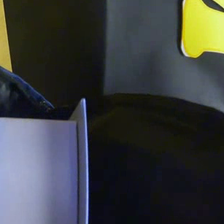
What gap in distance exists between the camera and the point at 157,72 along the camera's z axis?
46.2 cm

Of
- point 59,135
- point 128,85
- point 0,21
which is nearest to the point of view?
point 59,135

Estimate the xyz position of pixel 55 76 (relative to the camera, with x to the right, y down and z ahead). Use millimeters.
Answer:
(-107, -80, 445)

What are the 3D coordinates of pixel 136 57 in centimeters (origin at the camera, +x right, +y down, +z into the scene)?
(5.1, -11.8, 43.7)

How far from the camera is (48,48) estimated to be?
41.1 cm

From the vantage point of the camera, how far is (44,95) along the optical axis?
1.531 feet

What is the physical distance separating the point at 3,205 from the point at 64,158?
0.105 feet

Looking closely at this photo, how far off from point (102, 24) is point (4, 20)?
17.9 cm

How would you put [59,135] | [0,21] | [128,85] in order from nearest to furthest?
[59,135] → [0,21] → [128,85]

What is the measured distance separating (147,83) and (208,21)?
0.213 m

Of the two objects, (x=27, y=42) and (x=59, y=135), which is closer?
(x=59, y=135)

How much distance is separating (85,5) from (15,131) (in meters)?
0.359

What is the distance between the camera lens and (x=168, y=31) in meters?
0.422

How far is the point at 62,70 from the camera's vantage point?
43.7cm

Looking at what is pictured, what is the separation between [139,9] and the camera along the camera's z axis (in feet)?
1.268

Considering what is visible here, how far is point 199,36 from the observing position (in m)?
0.442

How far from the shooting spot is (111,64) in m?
0.436

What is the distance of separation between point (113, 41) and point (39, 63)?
0.151m

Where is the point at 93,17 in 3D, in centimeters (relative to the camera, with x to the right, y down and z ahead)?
(-1.9, -19.0, 38.1)

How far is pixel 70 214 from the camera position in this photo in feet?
0.260

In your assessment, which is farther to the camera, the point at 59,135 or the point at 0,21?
the point at 0,21

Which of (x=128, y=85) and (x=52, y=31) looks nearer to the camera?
(x=52, y=31)

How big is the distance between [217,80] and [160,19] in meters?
0.204
